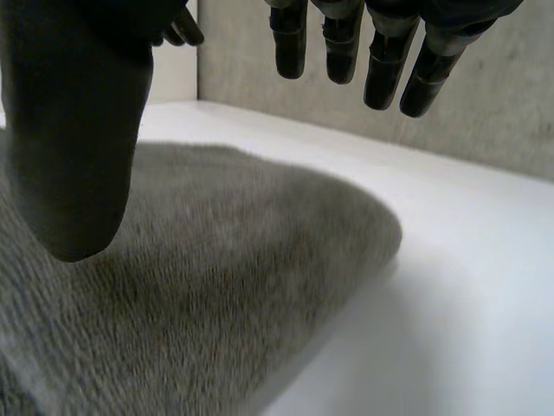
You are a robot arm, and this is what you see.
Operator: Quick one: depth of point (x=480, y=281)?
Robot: Approximately 0.294 meters
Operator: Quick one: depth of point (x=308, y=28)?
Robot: Approximately 0.714 meters
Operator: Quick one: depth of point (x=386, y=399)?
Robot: Approximately 0.189 meters
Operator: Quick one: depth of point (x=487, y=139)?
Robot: Approximately 0.565 meters
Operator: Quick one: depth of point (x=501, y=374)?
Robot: Approximately 0.215 meters
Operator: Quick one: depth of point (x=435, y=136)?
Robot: Approximately 0.615 meters
